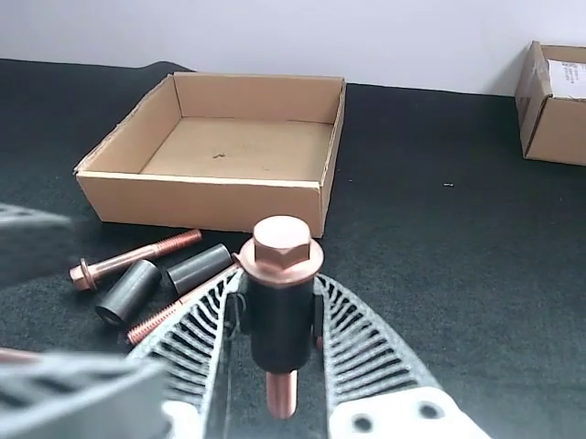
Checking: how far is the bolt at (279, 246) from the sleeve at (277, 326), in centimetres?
Looks like 2.6 centimetres.
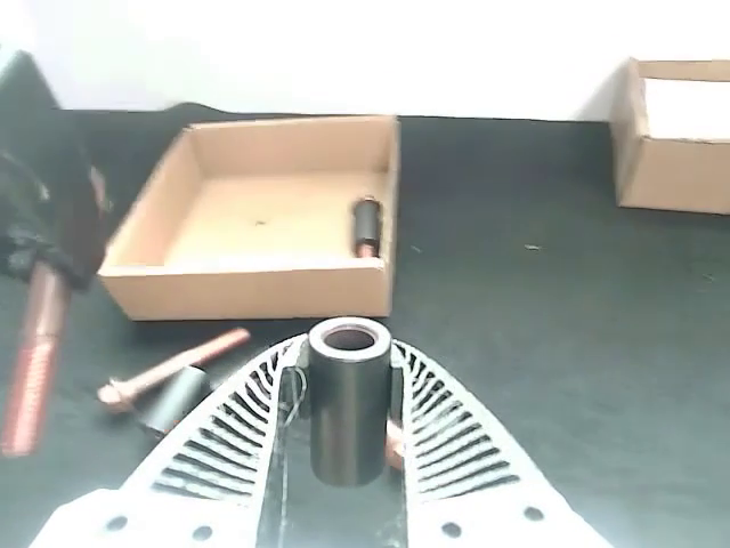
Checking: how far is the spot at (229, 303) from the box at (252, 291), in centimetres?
Looks like 1.7 centimetres.
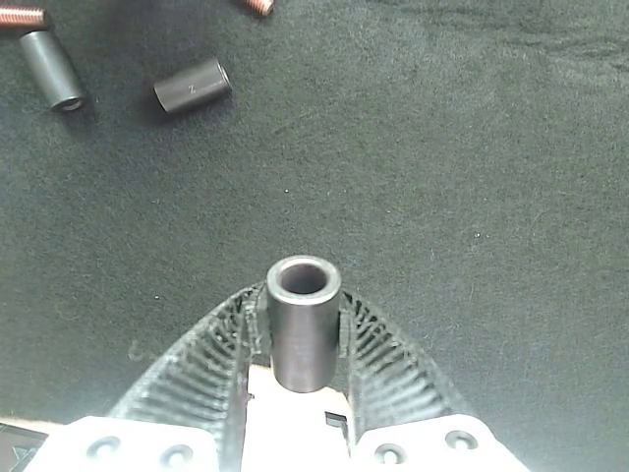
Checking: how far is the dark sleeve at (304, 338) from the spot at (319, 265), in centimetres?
Looks like 2.0 centimetres.
